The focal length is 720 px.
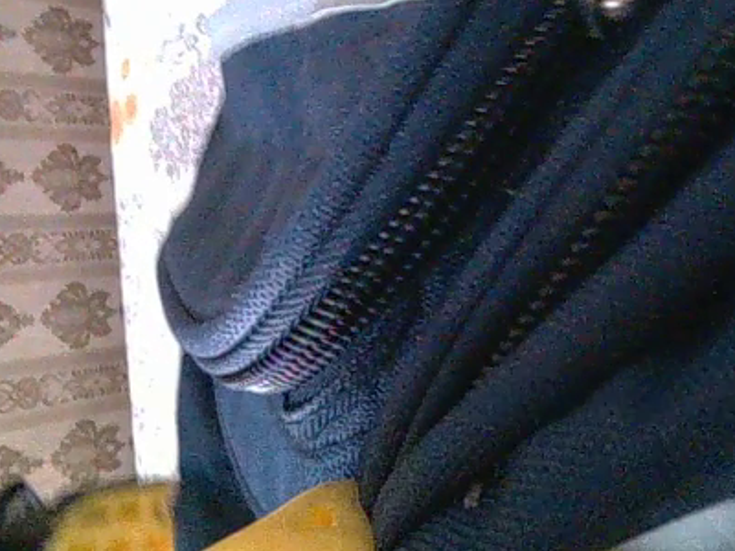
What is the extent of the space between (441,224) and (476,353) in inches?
0.80

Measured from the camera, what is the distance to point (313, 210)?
0.092 meters

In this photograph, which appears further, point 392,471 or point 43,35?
point 43,35

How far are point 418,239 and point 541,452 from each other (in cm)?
3.2

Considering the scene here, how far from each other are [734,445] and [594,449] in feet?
0.038

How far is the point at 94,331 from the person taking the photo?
2.465 ft

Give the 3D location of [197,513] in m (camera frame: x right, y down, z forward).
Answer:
(-0.056, 0.078, 0.240)

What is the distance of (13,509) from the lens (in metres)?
0.269

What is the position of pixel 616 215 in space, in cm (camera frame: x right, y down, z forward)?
(2.4, -0.6, 6.8)

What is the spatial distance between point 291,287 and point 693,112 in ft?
0.176

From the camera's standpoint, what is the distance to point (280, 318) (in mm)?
98

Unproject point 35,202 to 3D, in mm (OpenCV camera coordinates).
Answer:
(-329, -72, 715)

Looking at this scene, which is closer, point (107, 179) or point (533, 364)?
point (533, 364)

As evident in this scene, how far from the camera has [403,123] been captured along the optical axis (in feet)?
0.283

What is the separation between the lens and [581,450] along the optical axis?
2.56 inches

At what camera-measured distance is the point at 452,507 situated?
2.83 inches

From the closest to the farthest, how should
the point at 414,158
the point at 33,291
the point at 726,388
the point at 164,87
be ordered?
the point at 726,388 → the point at 414,158 → the point at 164,87 → the point at 33,291

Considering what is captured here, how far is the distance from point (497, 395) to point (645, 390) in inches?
0.55

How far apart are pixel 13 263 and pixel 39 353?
0.092 meters

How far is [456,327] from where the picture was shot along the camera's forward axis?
78mm

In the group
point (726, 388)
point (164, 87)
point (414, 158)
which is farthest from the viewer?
point (164, 87)

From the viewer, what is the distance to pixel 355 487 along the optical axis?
89 millimetres

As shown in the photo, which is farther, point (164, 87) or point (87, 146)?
point (87, 146)
